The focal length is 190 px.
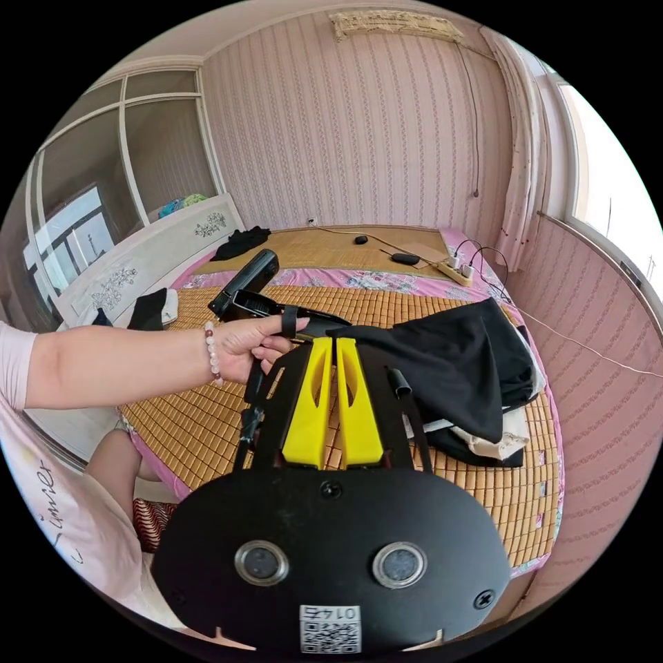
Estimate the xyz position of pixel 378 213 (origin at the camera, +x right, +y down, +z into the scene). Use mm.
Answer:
(428, -1202, 1589)

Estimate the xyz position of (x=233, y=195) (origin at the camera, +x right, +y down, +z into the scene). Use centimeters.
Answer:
(-120.0, -173.0, 176.3)

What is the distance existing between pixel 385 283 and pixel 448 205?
129.1 cm

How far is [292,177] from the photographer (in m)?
1.52

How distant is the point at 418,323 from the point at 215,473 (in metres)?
0.63

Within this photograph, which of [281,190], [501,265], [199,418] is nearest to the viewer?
[199,418]

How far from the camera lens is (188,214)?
1362mm

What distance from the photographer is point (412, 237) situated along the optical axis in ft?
4.39

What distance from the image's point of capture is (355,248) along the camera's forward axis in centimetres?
122.9

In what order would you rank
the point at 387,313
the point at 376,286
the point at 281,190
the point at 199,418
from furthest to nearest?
the point at 281,190 → the point at 376,286 → the point at 387,313 → the point at 199,418

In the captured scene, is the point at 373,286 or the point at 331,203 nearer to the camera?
the point at 373,286

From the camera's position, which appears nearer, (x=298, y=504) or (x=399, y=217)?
(x=298, y=504)

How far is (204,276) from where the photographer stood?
132.2cm

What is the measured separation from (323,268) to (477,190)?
5.139 ft

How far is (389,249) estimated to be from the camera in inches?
45.63

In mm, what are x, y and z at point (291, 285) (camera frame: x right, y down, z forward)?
(-219, -281, 965)

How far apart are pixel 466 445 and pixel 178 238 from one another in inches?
91.19

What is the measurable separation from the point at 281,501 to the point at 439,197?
2.04 metres

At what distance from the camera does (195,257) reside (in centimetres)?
153.0

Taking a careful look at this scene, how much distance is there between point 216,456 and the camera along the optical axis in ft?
1.32

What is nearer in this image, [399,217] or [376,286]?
[376,286]

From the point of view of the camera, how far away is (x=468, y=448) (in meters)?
0.32

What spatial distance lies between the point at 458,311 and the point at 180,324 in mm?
1228
